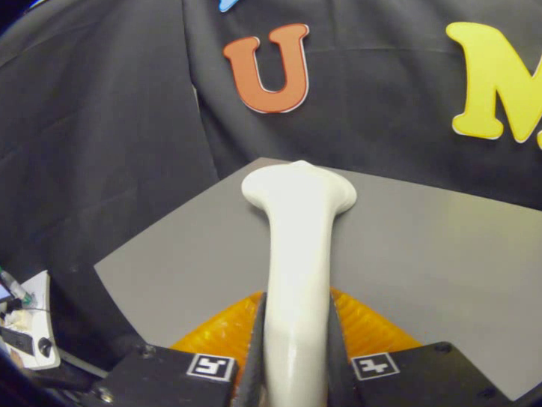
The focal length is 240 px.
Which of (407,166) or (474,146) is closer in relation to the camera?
(474,146)

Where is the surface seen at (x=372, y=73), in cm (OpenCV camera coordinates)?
(21.6, -33.4, 42.5)

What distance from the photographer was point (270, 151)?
28.51 inches

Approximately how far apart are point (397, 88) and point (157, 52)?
0.703m

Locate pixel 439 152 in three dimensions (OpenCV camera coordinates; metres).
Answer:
(0.390, -0.137, 0.450)

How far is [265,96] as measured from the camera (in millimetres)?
616

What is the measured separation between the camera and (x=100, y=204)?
2.089 ft

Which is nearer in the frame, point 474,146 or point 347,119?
point 474,146

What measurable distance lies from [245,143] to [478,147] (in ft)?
2.135

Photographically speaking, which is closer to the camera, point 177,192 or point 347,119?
point 347,119

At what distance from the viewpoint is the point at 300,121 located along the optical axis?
0.622m

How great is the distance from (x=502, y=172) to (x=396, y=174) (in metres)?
0.294

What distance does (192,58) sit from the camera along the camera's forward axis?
60.2 centimetres

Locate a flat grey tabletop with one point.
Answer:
[472, 263]

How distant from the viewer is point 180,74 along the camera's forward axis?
24.76 inches

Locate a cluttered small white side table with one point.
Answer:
(31, 323)

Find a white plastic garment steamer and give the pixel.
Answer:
(296, 263)

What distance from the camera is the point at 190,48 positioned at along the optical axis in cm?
57.8

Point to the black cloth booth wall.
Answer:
(98, 113)

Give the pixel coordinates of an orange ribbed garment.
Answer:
[371,327]

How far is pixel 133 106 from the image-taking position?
1.943 feet

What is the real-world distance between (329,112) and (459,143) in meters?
0.333
